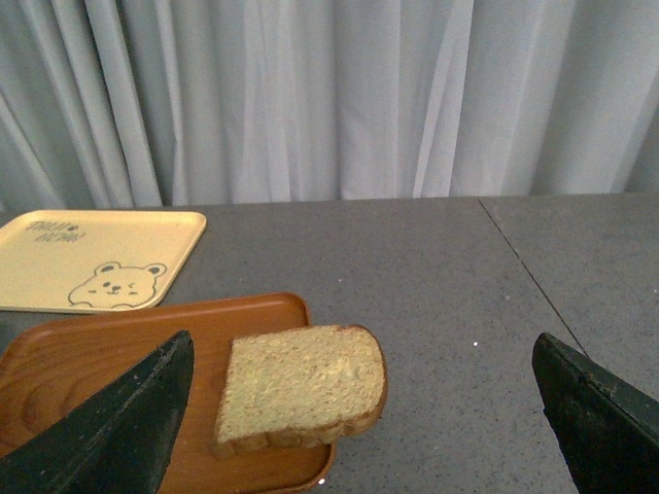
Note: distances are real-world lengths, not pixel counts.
Please give distance of the spot at pixel (399, 242) from the spot at pixel (629, 39).
41.7 centimetres

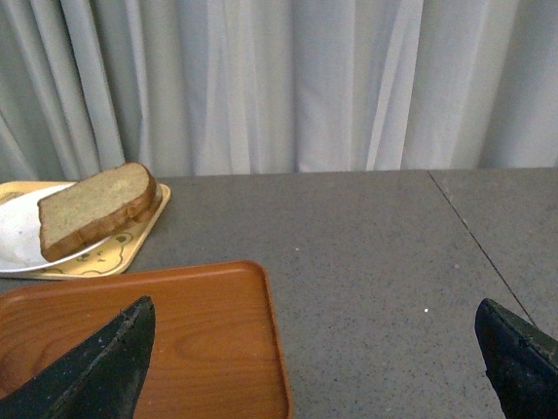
Please give distance of the spot at pixel (547, 242) from the spot at pixel (414, 251).
18.8 centimetres

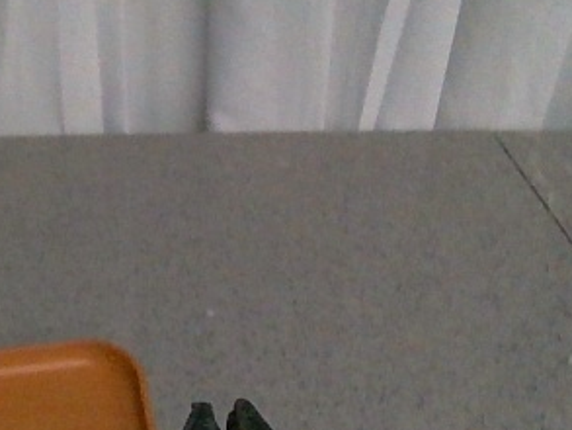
Please give distance of the spot at pixel (55, 247) from the spot at pixel (49, 245).
0.5 centimetres

